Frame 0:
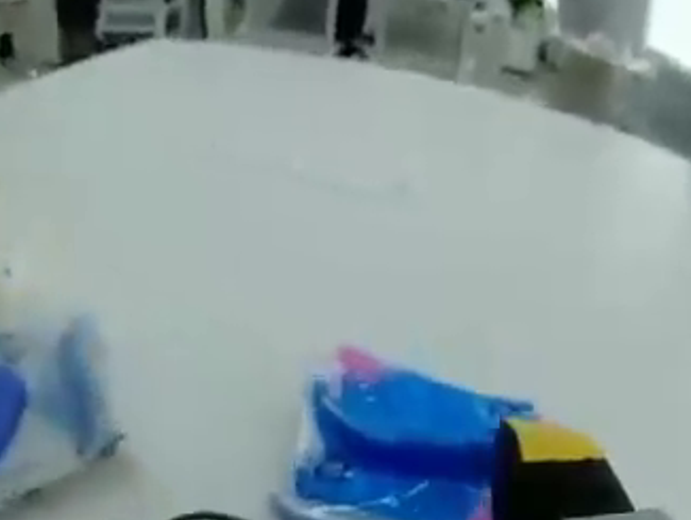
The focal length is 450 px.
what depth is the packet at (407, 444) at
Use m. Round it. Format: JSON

{"result_m": 0.21}

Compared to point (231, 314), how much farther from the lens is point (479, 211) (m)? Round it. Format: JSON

{"result_m": 0.16}

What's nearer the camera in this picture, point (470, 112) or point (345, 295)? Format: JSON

{"result": "point (345, 295)"}

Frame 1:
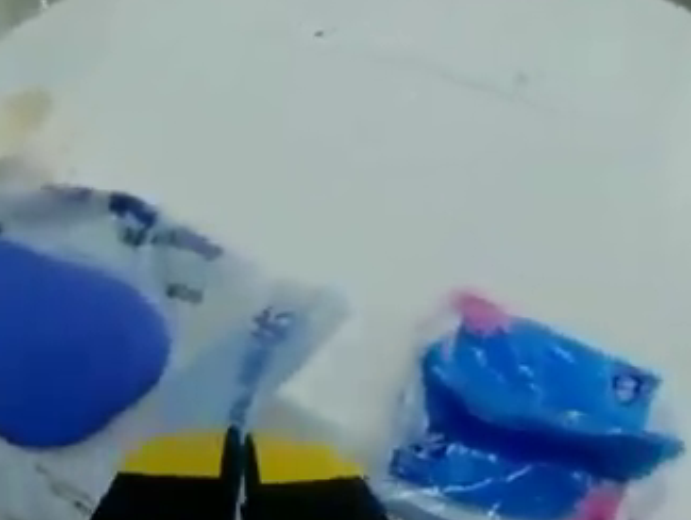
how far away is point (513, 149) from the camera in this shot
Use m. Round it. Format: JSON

{"result_m": 0.31}

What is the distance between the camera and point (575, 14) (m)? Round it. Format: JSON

{"result_m": 0.49}

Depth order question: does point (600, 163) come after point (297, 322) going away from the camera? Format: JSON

{"result": true}

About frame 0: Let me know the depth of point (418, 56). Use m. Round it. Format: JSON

{"result_m": 1.99}

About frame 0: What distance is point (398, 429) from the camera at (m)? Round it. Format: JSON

{"result_m": 0.22}

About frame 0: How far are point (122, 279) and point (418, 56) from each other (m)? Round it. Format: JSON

{"result_m": 2.02}

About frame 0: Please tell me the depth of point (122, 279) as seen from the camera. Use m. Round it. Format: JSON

{"result_m": 0.30}

